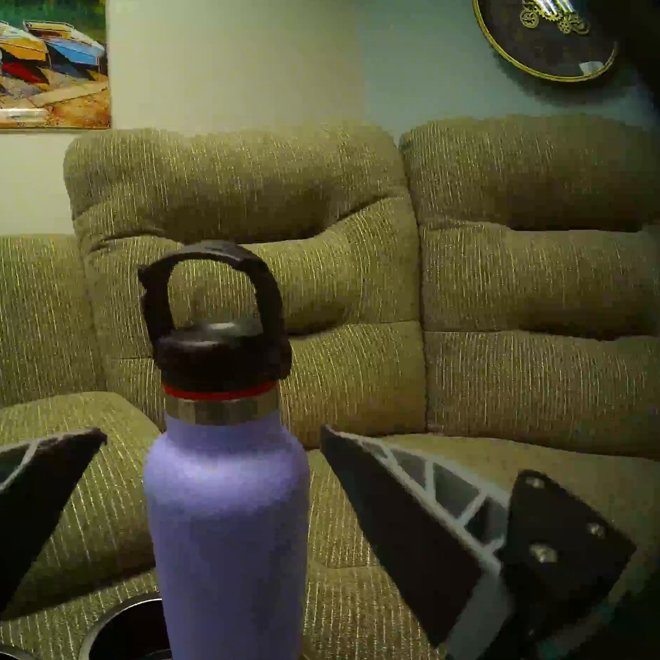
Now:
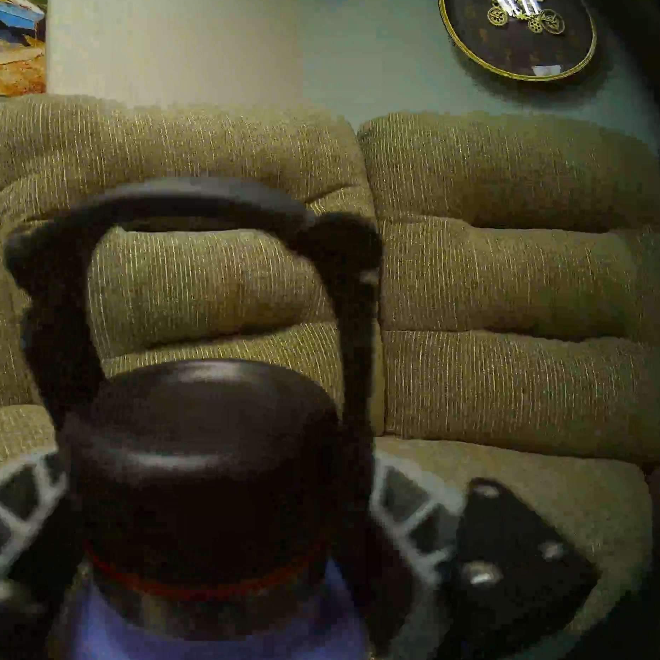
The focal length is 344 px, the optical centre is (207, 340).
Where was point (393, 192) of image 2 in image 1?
[432, 199]
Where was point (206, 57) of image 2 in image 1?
[256, 76]
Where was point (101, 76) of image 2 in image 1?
[160, 103]
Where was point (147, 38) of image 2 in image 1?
[199, 64]
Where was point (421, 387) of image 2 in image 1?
[460, 385]
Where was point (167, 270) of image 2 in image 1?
[220, 278]
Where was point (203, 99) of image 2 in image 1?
[254, 117]
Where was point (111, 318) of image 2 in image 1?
[173, 320]
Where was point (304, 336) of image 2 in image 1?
[345, 336]
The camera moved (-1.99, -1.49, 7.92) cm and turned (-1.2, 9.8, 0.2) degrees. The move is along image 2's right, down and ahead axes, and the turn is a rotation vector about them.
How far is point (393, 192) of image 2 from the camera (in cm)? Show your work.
Match in image 1: (432, 199)
Lens distortion: too large to triangulate
Estimated depth ≈ 62.8 cm
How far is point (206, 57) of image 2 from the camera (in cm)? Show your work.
Match in image 1: (256, 76)
Lens distortion: too large to triangulate
Estimated depth ≈ 105.3 cm
